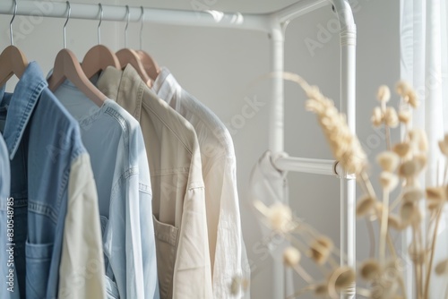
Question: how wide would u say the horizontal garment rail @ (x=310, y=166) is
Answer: About 0.1 feet.

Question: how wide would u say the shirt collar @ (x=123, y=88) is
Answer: About 0.3 feet.

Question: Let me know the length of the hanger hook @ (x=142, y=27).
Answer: About 0.3 feet.

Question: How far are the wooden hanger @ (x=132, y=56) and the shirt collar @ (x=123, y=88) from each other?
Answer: About 0.3 feet.

